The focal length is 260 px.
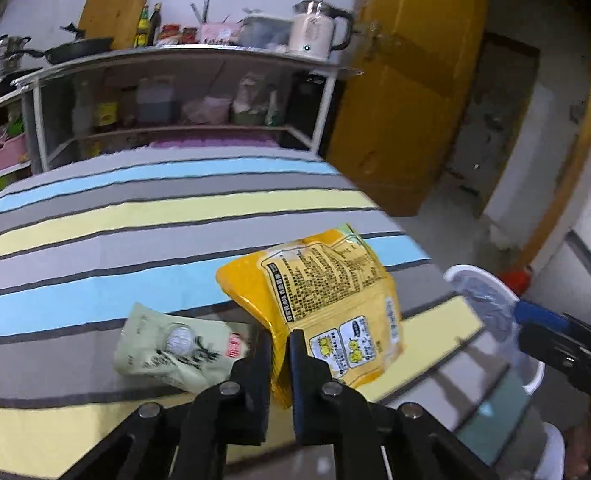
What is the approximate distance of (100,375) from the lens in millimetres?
103

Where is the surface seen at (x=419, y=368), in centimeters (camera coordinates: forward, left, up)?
(15.8, -9.2, -9.1)

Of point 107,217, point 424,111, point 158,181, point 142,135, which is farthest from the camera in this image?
point 424,111

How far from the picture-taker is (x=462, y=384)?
15.1cm

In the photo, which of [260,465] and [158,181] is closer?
[260,465]

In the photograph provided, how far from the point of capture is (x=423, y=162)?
132.7cm

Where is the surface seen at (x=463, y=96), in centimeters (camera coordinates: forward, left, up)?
(110.5, -96.8, 85.6)

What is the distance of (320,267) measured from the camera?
144 millimetres

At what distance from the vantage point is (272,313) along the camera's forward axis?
0.116 metres

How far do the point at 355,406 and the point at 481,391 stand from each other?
177 millimetres

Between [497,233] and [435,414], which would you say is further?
[497,233]

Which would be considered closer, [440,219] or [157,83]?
[157,83]

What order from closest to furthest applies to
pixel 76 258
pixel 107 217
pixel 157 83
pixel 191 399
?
pixel 191 399, pixel 76 258, pixel 107 217, pixel 157 83

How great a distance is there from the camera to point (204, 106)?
0.932 meters

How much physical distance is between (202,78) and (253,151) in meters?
0.899

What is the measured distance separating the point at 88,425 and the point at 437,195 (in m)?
2.651

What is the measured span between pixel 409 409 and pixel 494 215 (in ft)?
8.808

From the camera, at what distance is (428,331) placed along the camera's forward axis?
190mm

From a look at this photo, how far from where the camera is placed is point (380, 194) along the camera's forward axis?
1344 millimetres

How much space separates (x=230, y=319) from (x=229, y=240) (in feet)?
0.271

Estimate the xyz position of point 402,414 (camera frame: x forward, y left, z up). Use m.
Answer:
(0.059, -0.032, -0.050)

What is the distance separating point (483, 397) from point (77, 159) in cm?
141.3

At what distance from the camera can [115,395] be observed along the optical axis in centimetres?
9.8
